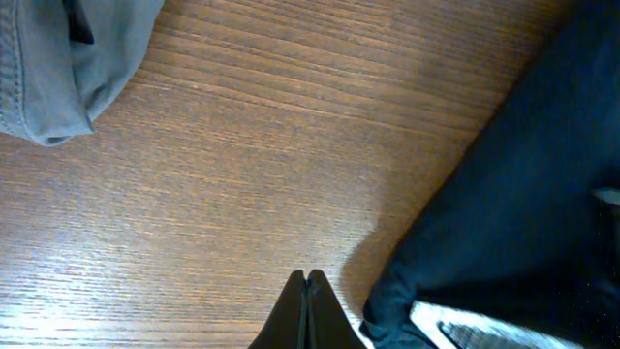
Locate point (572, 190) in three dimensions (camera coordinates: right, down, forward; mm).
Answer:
(149, 9, 177)

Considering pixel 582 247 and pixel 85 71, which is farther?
pixel 582 247

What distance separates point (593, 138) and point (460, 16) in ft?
0.324

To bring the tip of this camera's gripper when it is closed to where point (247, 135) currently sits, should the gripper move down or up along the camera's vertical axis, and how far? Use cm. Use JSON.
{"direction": "up", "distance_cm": 5.6}

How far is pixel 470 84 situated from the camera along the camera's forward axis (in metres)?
0.185

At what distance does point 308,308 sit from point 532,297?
15.8 cm

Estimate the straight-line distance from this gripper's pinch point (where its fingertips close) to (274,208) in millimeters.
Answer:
97

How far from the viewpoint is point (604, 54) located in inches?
6.54

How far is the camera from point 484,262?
17.9 centimetres

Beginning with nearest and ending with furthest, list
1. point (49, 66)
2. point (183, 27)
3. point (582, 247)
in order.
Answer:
point (49, 66), point (183, 27), point (582, 247)

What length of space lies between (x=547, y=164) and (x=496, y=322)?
0.092m

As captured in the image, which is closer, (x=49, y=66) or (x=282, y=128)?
(x=49, y=66)

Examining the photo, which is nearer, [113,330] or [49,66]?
[49,66]

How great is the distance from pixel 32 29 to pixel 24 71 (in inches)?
0.63

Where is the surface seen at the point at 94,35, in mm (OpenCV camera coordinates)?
(-88, -57, 127)

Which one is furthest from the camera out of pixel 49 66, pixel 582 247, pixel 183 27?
pixel 582 247

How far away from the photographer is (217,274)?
0.195 metres

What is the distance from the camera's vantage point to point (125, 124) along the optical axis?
0.166 m

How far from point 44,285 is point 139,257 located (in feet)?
0.186

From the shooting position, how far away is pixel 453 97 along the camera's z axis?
0.186 metres

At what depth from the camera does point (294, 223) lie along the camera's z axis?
192 mm

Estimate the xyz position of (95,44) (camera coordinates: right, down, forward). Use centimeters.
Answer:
(-8.9, -5.4, 12.8)

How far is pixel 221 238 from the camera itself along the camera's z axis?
18.9 centimetres

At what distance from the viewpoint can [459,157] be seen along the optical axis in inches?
7.72

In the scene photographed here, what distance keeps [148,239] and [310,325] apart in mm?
153

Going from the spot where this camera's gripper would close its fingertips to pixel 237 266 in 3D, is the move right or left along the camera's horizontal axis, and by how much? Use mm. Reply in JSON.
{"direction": "left", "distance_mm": 45}

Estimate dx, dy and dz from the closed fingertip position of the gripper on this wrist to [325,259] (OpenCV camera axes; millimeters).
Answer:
(10, 20, 106)
